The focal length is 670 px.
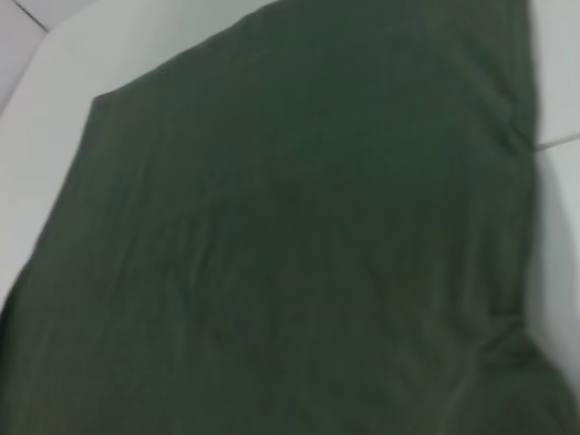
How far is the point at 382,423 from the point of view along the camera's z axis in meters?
0.34

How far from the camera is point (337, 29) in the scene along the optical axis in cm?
59.3

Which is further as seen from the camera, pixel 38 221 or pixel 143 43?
pixel 143 43

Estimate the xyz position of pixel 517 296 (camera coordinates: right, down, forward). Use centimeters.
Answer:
(11.4, 3.9, 33.5)

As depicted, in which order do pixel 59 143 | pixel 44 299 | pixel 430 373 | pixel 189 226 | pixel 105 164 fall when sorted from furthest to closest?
pixel 59 143, pixel 105 164, pixel 44 299, pixel 189 226, pixel 430 373

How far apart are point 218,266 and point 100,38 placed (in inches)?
24.95

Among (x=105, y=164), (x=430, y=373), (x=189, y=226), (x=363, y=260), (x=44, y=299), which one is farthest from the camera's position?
(x=105, y=164)

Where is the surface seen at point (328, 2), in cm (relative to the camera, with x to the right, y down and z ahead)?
(3.6, -20.2, 63.3)

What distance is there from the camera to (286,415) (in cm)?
38.1

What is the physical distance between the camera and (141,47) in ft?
2.88

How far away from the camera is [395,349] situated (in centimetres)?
36.0

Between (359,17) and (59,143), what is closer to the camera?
(359,17)

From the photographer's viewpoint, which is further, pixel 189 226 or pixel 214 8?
pixel 214 8

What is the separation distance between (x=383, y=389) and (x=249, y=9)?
510 millimetres

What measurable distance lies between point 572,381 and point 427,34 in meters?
0.30

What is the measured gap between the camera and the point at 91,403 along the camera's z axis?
1.650 feet

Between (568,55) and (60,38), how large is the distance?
93.7cm

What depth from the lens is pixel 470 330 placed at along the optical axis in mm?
338

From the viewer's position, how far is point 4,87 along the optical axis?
3.667ft

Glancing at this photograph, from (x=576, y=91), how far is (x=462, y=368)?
180 mm

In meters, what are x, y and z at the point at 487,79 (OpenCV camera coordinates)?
(0.129, -0.091, 0.438)

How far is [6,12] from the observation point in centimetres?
114.2

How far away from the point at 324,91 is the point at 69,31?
736 millimetres
